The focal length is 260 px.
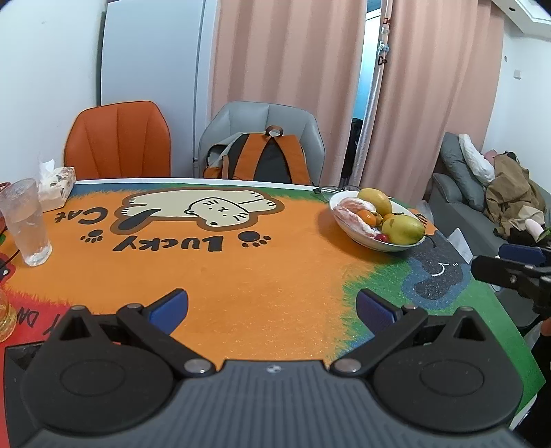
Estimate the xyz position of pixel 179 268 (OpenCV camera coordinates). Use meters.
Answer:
(-0.132, 0.054, 0.342)

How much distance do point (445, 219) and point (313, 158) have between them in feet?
4.897

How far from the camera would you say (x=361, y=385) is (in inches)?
2.01

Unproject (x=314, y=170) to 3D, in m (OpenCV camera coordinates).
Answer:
(0.149, -0.215, 0.908)

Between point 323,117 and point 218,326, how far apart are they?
1.587 m

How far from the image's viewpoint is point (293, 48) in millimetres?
1290

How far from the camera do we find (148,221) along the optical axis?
42.6 cm

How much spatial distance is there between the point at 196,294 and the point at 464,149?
7.756 ft

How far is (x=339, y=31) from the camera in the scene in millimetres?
1239

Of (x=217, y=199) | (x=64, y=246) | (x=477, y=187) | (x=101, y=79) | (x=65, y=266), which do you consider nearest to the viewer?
(x=65, y=266)

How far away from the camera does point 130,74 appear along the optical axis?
2.835ft

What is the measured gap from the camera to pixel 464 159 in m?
1.706

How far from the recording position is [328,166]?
5.734ft

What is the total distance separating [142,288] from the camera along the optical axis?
0.298 meters

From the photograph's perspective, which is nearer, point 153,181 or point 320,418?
point 320,418

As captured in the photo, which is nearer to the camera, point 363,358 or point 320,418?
point 320,418

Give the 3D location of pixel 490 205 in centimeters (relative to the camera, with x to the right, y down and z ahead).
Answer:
(175.1, -19.3, 149.8)

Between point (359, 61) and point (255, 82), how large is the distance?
700mm

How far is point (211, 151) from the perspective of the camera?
2.872 feet

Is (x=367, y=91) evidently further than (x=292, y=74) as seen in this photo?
Yes

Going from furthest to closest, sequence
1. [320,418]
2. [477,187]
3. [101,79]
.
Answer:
[477,187] > [101,79] > [320,418]

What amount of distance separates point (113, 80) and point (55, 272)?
1.022m

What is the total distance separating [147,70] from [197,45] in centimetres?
25.1
